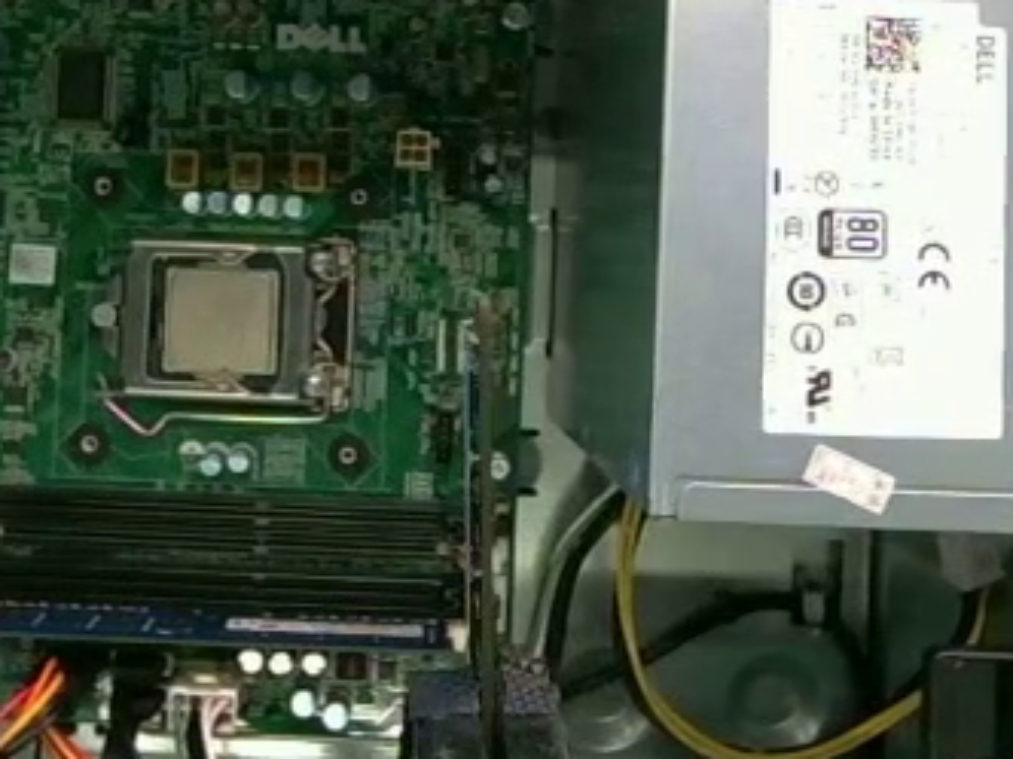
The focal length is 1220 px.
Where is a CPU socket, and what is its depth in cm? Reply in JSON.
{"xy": [221, 324], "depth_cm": 34.7}
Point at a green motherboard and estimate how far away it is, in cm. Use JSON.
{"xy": [196, 211], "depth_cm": 35.0}
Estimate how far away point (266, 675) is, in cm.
34.3
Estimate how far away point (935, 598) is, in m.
0.305
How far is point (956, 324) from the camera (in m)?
0.212
